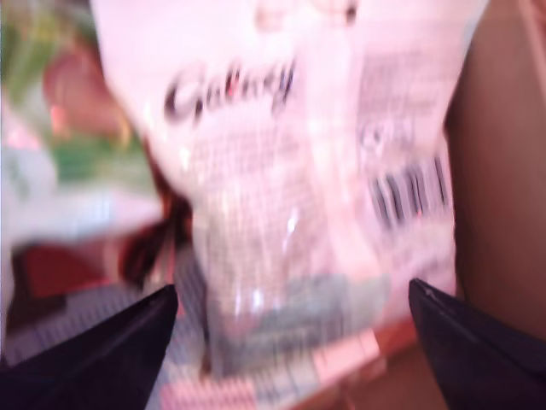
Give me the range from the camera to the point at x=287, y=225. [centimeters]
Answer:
About 12.6 cm.
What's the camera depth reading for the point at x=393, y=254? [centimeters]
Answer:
About 14.4 cm.
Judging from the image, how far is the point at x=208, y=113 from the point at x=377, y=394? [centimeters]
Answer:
About 15.0 cm.
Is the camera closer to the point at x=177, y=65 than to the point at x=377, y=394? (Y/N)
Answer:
Y.
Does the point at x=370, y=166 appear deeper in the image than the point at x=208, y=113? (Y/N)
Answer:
Y.
